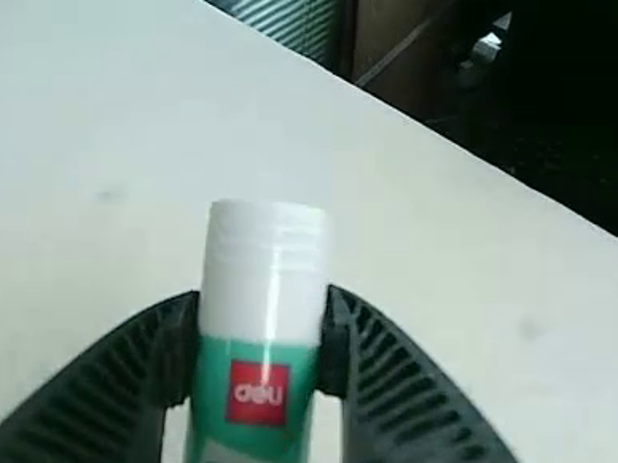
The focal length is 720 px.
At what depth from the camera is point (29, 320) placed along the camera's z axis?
37.5 cm

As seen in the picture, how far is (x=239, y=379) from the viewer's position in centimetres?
12.4

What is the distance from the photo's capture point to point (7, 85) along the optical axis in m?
0.483

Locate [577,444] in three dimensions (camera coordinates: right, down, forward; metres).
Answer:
(0.139, 0.110, 0.387)

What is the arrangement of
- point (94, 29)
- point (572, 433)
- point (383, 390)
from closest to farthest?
1. point (383, 390)
2. point (572, 433)
3. point (94, 29)

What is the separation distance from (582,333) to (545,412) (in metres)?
0.063

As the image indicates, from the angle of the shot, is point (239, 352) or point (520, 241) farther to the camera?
point (520, 241)

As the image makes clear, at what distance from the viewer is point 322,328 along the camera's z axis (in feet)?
0.434

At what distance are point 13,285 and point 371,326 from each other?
31.1 cm

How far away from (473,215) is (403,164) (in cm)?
5.9

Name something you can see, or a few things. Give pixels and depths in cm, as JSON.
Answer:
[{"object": "glue stick", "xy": [252, 431], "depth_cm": 12.3}]

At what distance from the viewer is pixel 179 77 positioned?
51.9 cm

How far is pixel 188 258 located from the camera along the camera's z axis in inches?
16.40

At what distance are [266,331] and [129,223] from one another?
318 millimetres

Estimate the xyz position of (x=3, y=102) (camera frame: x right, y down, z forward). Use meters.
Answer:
(-0.206, -0.087, 0.472)

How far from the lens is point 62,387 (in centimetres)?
10.3

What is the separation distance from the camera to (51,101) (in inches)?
18.91
